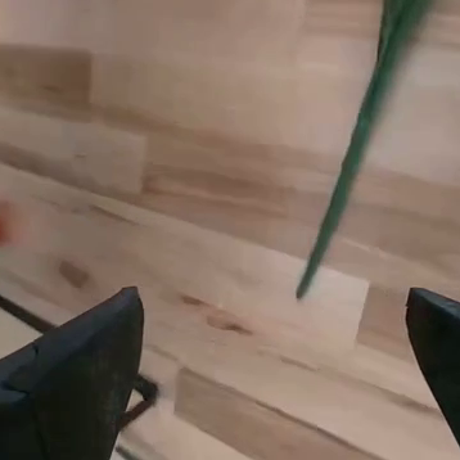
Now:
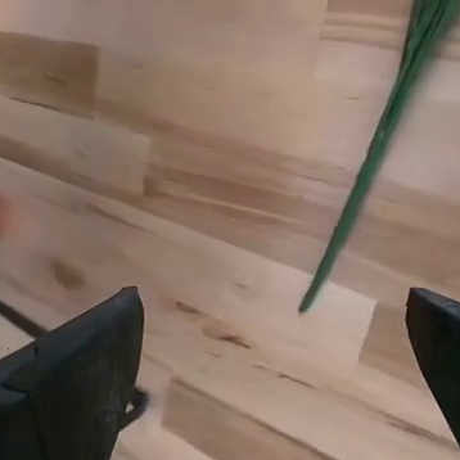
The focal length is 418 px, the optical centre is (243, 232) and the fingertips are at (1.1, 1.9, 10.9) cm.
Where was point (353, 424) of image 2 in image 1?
[354, 402]
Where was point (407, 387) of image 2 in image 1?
[403, 363]
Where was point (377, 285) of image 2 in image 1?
[369, 267]
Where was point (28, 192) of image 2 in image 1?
[34, 196]
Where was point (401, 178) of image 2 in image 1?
[386, 163]
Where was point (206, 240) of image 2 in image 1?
[204, 233]
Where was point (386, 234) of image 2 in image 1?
[375, 217]
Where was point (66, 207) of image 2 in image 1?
[69, 209]
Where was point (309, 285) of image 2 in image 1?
[304, 271]
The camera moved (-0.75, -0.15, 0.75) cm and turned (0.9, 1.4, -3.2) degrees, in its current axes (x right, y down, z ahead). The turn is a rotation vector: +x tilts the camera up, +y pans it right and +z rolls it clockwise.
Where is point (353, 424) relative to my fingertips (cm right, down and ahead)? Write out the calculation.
Match in image 1: (354, 402)
Lens distortion: small
With the camera's turn undone = (354, 402) rotated by (-0.9, -1.4, 3.2) degrees = (334, 414)
Disparity in x = 334 - 353 = -19 px
Pixels from centre = 334 - 243 = 91 px
Depth = (focal length * move right - pixels from centre * move ahead) / disparity = (418 * (-0.75) - 91 * 0.75) / (-19) = (-313.5 - 68.25) / (-19) = -381.75 / (-19) = 20.1 cm
Right of the camera = (x - centre x) * depth / focal length = (353 - 243) * 20.1 / 418 = 5.3 cm
Down from the camera = (y - centre y) * depth / focal length = (424 - 232) * 20.1 / 418 = 9.2 cm
Offset = (right, down, depth) - fingertips = (5.3, 9.2, 20.1) - (1.1, 1.9, 10.9) = (4.2, 7.3, 9.2) cm
Would the fingertips close on that exact spot? no
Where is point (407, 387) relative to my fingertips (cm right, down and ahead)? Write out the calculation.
Match in image 1: (403, 363)
Lens distortion: small
With the camera's turn undone = (403, 363) rotated by (-0.9, -1.4, 3.2) degrees = (385, 377)
Disparity in x = 385 - 407 = -22 px
Pixels from centre = 385 - 243 = 142 px
Depth = (focal length * move right - pixels from centre * move ahead) / disparity = (418 * (-0.75) - 142 * 0.75) / (-22) = (-313.5 - 106.5) / (-22) = -420 / (-22) = 19.1 cm
Right of the camera: about 7.6 cm
Down from the camera: about 7.2 cm
Offset = (right, down, depth) - fingertips = (7.6, 7.2, 19.1) - (1.1, 1.9, 10.9) = (6.5, 5.3, 8.2) cm
Would the fingertips close on that exact spot? no
